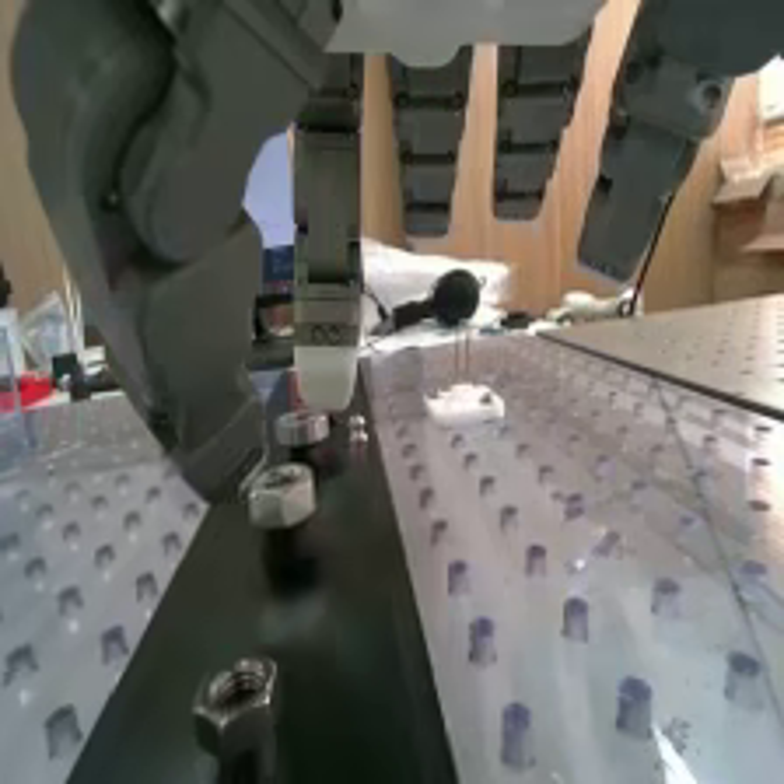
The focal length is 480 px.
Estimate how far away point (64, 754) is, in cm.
10.4
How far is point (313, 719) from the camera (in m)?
0.093
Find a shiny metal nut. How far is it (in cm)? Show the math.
Location: (281, 495)
Opposite edges: (250, 495), (313, 495)
Span in pixels = 313 - 250 = 63 px
Physical span: about 1.8 cm
Distance = focal length * physical span / span in pixels = 480 * 1.8 / 63 = 13.7 cm
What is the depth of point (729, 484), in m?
0.170
